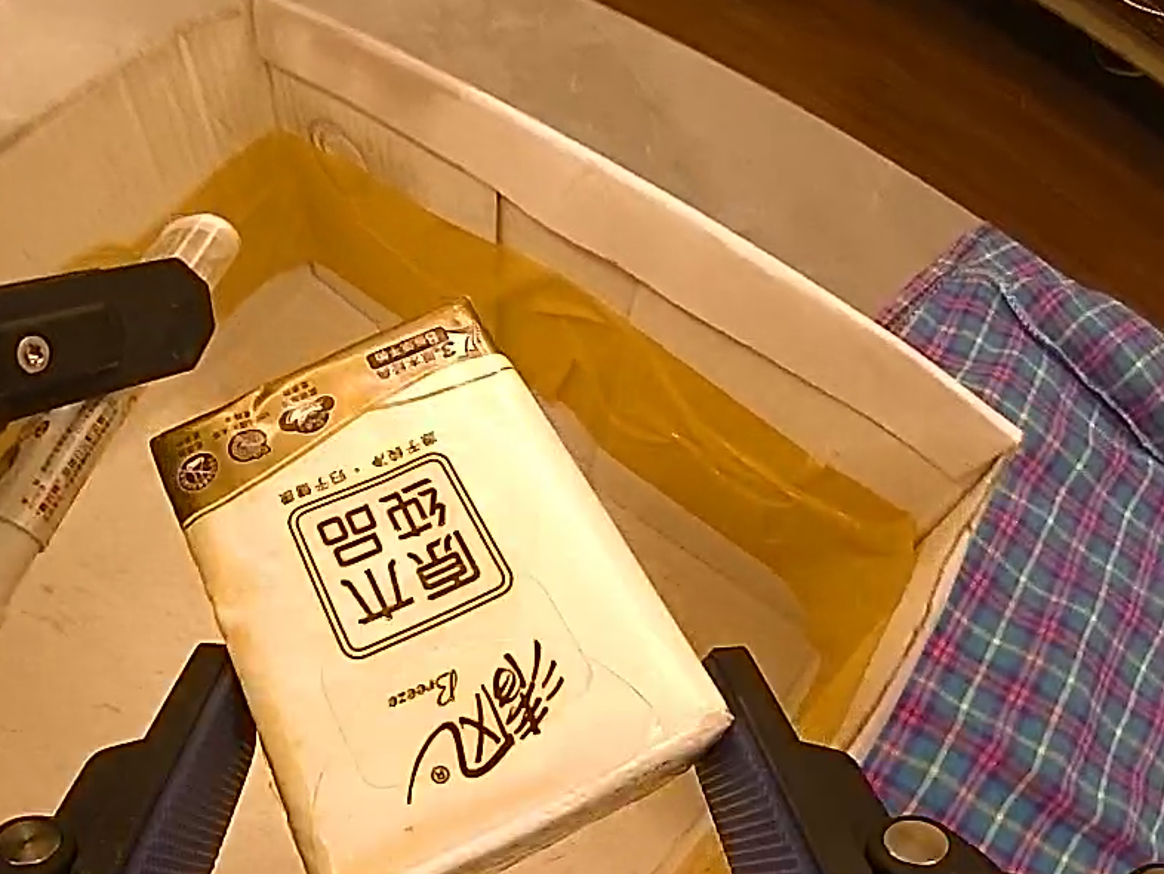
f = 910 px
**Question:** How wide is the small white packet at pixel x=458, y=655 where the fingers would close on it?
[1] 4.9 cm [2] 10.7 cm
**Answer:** 1

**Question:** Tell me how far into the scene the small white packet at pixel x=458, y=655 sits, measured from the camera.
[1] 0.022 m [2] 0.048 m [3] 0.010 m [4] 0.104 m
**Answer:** 4

